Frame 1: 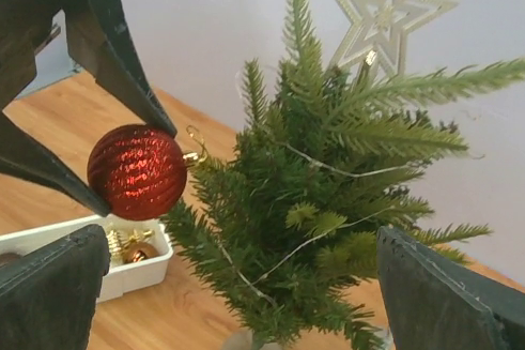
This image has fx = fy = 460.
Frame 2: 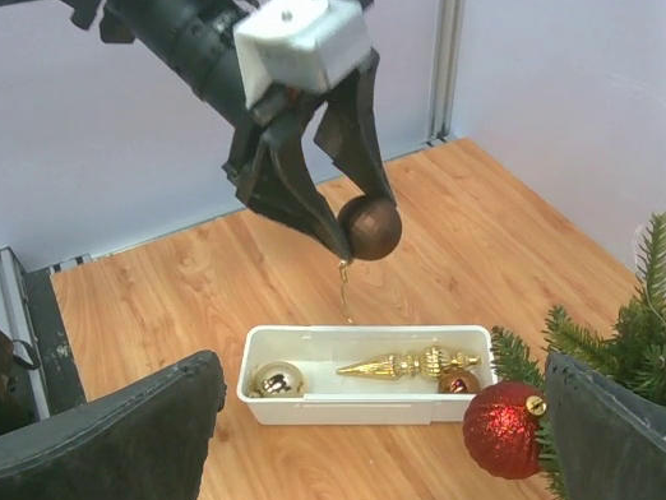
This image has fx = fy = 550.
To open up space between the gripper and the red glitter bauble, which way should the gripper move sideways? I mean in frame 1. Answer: right
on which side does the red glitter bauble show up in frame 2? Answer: right
